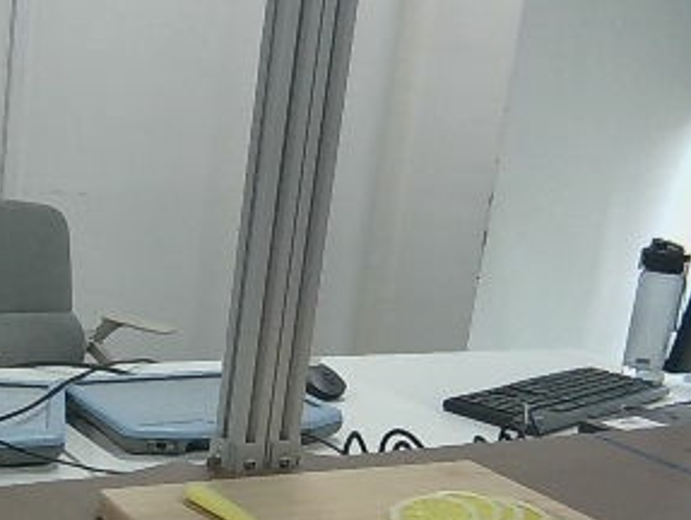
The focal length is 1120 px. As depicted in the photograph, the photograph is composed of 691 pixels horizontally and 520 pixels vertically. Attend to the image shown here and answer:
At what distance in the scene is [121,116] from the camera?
284.8 cm

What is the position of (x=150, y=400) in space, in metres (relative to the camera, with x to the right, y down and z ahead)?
(-0.225, 0.163, 1.279)

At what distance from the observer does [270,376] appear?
2.737 ft

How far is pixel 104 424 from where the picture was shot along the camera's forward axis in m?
1.197

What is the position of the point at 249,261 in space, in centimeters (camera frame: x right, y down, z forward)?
(-6.9, 0.1, 81.0)

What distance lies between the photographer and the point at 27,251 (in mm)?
2377

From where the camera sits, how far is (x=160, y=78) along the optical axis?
2.897m

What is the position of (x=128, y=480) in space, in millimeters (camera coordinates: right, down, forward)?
(-154, 157, 780)

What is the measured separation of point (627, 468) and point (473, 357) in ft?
3.001

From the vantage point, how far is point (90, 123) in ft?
9.171

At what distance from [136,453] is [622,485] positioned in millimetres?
496

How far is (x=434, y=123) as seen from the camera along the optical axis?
289.8cm

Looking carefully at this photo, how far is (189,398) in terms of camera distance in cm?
131.2

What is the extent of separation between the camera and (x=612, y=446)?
1088 mm
